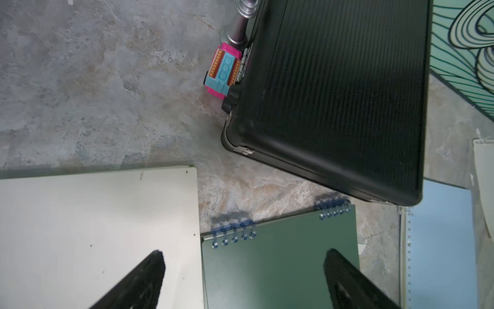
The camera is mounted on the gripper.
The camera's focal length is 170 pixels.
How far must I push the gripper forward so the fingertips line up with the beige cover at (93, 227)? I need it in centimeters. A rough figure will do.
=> ~4 cm
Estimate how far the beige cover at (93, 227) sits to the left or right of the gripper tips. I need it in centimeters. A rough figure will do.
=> left: 12 cm
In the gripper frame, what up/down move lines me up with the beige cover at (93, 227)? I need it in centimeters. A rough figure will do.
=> down: 2 cm
